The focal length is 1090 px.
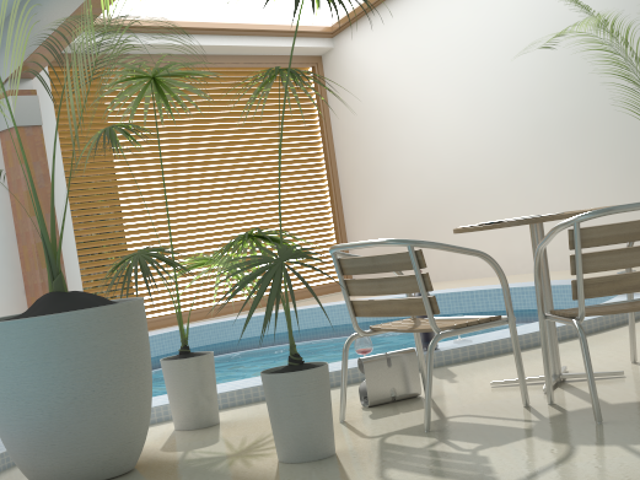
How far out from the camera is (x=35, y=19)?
9.72 m

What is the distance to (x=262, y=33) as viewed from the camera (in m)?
13.0

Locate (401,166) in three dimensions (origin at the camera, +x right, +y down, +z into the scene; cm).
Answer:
(97, -88, 1344)

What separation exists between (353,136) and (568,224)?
398 inches

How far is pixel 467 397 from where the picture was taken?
15.5 ft

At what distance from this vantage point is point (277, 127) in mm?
13730

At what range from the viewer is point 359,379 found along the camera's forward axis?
5614mm

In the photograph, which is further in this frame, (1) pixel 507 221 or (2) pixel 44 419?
(1) pixel 507 221

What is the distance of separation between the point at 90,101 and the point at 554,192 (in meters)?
5.10

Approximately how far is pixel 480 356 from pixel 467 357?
8 cm

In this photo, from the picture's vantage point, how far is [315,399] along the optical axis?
3.79m

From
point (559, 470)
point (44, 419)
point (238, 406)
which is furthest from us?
point (238, 406)

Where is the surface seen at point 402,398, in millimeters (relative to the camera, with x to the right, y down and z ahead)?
(365, 705, 4845)

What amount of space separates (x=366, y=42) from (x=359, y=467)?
10.5 meters

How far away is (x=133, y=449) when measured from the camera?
3.96 m

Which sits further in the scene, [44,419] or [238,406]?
[238,406]

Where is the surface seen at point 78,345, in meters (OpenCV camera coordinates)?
(-0.85, 0.37, 3.76)

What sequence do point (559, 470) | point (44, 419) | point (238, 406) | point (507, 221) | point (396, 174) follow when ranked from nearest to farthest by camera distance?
point (559, 470)
point (44, 419)
point (507, 221)
point (238, 406)
point (396, 174)

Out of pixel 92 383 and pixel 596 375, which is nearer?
pixel 92 383

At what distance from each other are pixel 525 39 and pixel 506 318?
8.32 metres

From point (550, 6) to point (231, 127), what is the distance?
12.7ft

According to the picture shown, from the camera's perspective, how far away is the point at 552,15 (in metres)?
11.9

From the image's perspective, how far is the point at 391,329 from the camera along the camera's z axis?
450 cm
